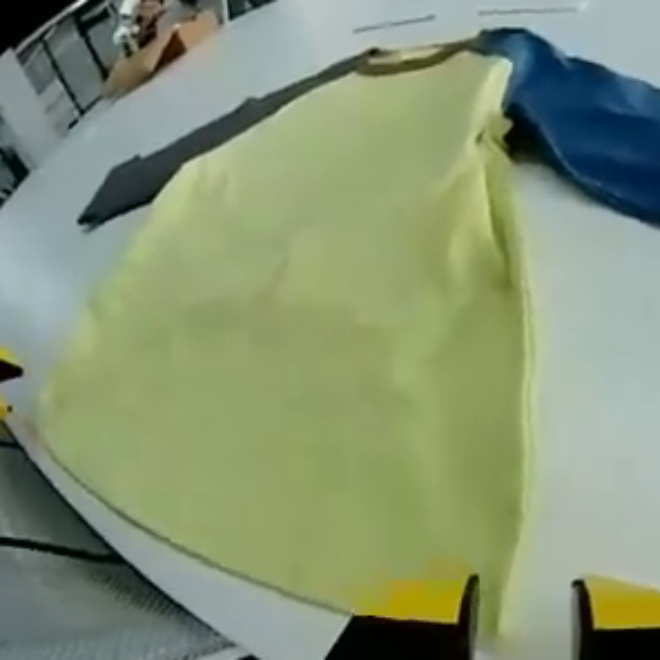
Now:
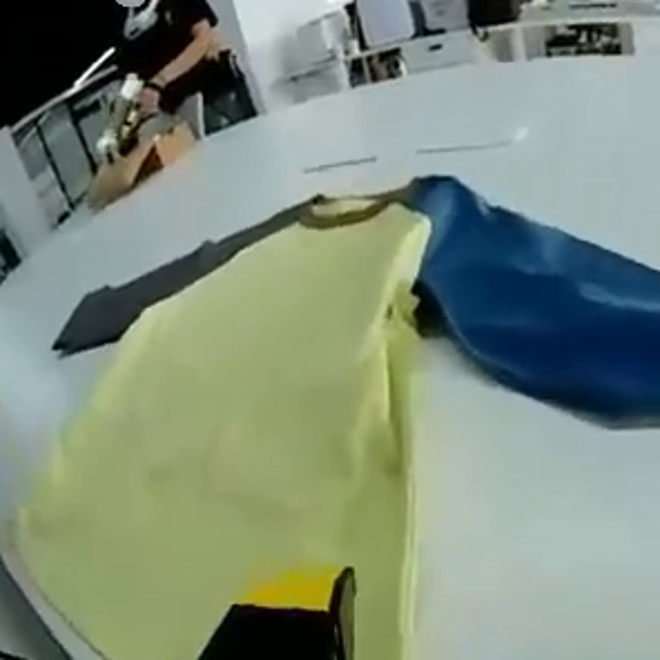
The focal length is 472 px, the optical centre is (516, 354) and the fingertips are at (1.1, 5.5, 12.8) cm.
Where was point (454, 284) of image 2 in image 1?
[549, 112]
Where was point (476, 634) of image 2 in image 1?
[603, 454]
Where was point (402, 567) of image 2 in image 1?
[520, 386]
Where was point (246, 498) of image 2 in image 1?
[322, 326]
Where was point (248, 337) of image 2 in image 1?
[312, 172]
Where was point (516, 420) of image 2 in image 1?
[625, 238]
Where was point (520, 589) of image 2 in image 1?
[646, 406]
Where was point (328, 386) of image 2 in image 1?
[416, 208]
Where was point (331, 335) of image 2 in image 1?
[413, 161]
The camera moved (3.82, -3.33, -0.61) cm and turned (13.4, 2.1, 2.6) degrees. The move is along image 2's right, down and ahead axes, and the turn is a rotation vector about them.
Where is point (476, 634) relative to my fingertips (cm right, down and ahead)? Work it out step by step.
Match in image 1: (603, 454)
Lens distortion: significant, but it mostly cancels in the depth
With the camera's turn undone = (603, 454) rotated by (-13.4, -2.1, -2.6) degrees = (599, 572)
Parallax in x = 599 - 476 = 123 px
Pixels from centre = 599 - 516 = 83 px
Depth = (focal length * move right - pixels from centre * move ahead) / parallax = (472 * 3.82 - 83 * (-0.61)) / 123 = (1803.04 - (-50.63)) / 123 = 1853.67 / 123 = 15.1 cm
Right of the camera ≈ -1.5 cm
Down from the camera ≈ 10.3 cm
From the fingertips = (right, down, depth) - fingertips = (-1.5, 10.3, 15.1) - (1.1, 5.5, 12.8) = (-2.6, 4.8, 2.3) cm
Between the fingers? no
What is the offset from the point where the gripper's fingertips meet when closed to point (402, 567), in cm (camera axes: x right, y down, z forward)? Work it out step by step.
Match in image 1: (520, 386)
Lens distortion: too large to triangulate
Estimated depth ≈ 15.9 cm
Right of the camera ≈ -4.2 cm
Down from the camera ≈ 7.9 cm
From the fingertips = (right, down, depth) - fingertips = (-4.2, 7.9, 15.9) - (1.1, 5.5, 12.8) = (-5.3, 2.4, 3.1) cm
Between the fingers? no
